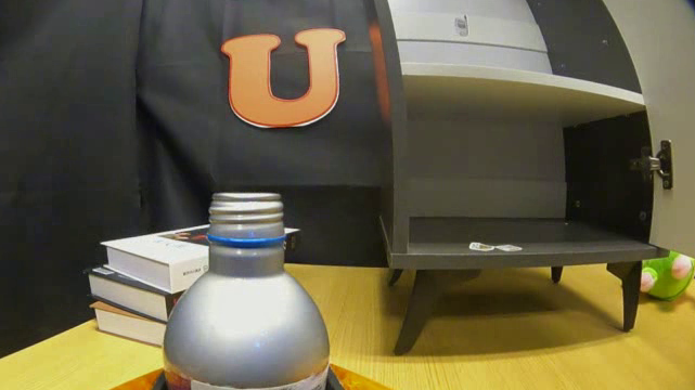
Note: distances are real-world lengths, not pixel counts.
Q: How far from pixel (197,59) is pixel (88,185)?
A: Approx. 17.9 in.
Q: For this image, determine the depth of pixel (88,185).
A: Approx. 24.8 in.
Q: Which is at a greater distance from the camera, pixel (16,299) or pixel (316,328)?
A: Pixel (16,299).
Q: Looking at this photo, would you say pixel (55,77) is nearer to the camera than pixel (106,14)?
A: Yes.
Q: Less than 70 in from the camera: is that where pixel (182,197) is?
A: Yes.
